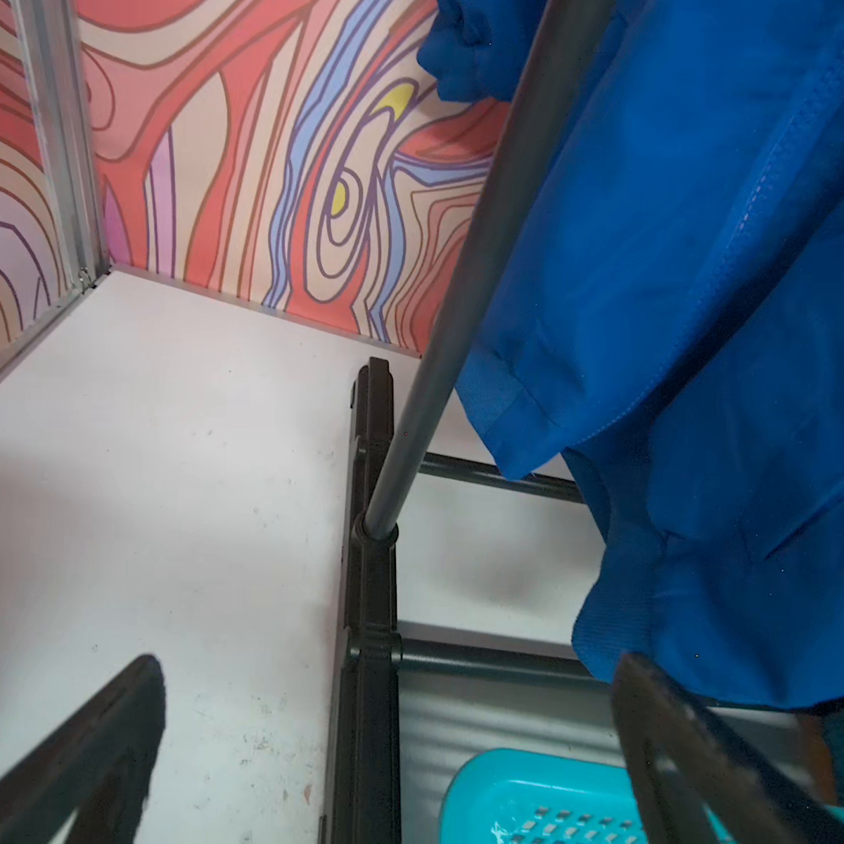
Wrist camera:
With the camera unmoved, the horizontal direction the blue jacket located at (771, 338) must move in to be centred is left.
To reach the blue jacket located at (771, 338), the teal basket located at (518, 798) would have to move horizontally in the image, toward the right.
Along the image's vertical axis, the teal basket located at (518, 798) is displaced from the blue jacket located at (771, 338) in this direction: down.
